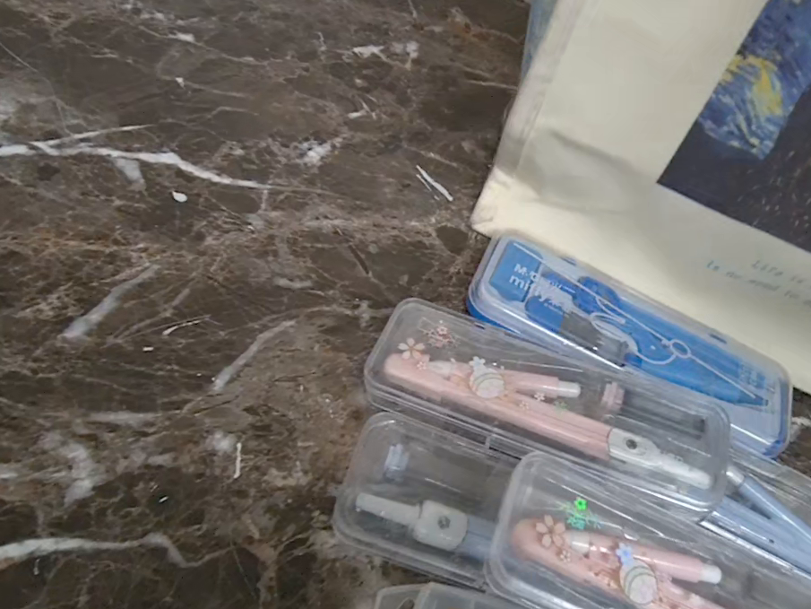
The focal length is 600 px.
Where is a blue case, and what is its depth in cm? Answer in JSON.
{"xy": [539, 294], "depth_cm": 27.2}
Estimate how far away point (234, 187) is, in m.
0.271
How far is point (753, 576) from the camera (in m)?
0.212
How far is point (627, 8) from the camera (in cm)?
20.8
